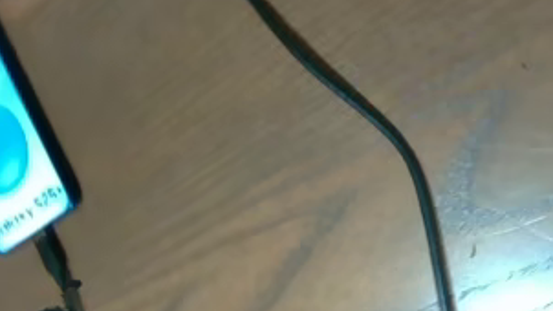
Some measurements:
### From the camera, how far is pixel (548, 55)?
Roughly 233 millimeters.

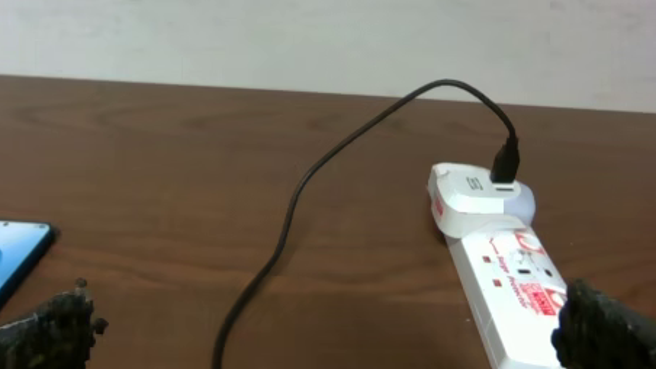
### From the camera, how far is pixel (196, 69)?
Roughly 591 millimeters.

